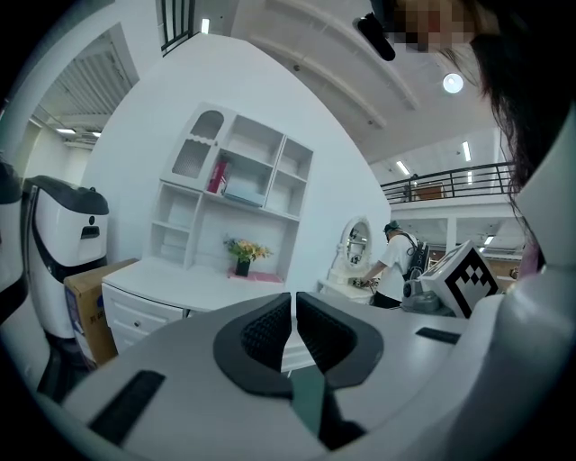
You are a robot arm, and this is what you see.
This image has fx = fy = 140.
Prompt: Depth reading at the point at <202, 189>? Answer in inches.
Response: 28.6 inches

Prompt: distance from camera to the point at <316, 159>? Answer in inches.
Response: 54.3 inches

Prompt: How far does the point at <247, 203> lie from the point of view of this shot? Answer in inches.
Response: 32.9 inches

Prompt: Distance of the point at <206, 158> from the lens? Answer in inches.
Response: 28.5 inches

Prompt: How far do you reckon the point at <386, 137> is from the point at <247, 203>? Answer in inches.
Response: 241.1 inches

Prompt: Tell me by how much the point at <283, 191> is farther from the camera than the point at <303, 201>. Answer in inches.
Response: 7.0 inches

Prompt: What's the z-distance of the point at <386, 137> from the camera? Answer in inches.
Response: 157.9 inches

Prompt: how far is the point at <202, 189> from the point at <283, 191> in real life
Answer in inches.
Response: 27.5 inches

